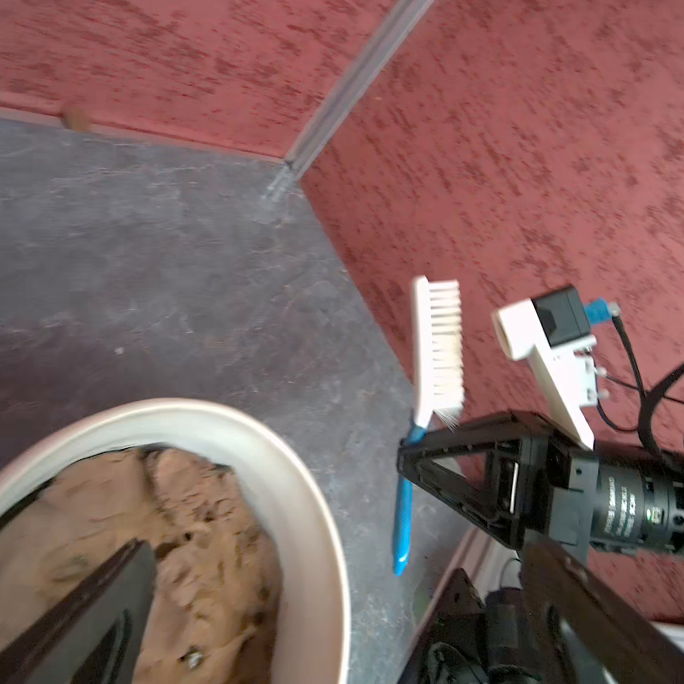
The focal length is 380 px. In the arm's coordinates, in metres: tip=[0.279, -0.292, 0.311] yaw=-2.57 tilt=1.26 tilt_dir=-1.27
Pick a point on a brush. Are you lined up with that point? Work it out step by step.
Brush: pixel (438, 350)
Going straight down, the gripper lands at: (66, 638)
Gap right in the image ≈ 0.110 m
Gap up in the image ≈ 0.132 m
Image right, in the arm's axes = (cos(yaw), sin(yaw)) = (cos(-2.57), sin(-2.57)) = (-0.841, -0.541)
Image up, in the arm's axes = (-sin(yaw), cos(yaw)) = (0.541, -0.841)
Move = gap right × image right + gap up × image up = 0.110 × (-0.841, -0.541) + 0.132 × (0.541, -0.841) = (-0.021, -0.171) m
New position = tip + move = (0.279, -0.292) + (-0.021, -0.171) = (0.258, -0.463) m
Distance to move = √((-0.021)² + (-0.171)²) = 0.172 m
Lined up (within 0.02 m)? 0.172 ≥ 0.02, so no
